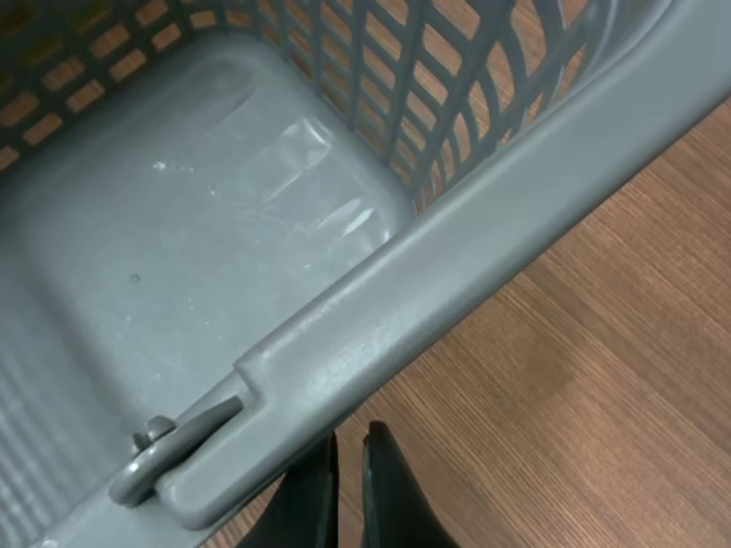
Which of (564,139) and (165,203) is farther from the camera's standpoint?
(165,203)

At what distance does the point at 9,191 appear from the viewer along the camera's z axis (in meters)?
0.33

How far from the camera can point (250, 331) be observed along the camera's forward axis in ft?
1.03

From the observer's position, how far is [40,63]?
0.30m

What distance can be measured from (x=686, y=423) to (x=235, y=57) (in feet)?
1.32

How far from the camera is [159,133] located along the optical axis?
33.8 centimetres

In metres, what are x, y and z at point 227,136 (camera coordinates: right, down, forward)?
(-0.095, -0.095, 0.337)

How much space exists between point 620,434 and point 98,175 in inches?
15.76

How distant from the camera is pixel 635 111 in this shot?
0.261 feet

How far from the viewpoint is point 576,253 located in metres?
0.37

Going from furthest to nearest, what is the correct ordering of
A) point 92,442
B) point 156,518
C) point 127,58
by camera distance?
point 127,58, point 92,442, point 156,518

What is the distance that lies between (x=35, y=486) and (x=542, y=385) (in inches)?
13.28

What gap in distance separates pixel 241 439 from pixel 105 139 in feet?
1.10

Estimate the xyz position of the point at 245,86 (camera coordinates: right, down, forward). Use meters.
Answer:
(-0.084, -0.131, 0.342)

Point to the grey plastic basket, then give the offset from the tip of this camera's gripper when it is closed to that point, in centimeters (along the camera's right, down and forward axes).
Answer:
(504, 213), offset (2.5, -4.3, -1.9)

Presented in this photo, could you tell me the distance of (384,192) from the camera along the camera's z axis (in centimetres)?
33.1

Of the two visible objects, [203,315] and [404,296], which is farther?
[203,315]

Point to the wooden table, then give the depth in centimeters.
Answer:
(657, 350), 35.2 centimeters

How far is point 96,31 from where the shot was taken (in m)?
0.31
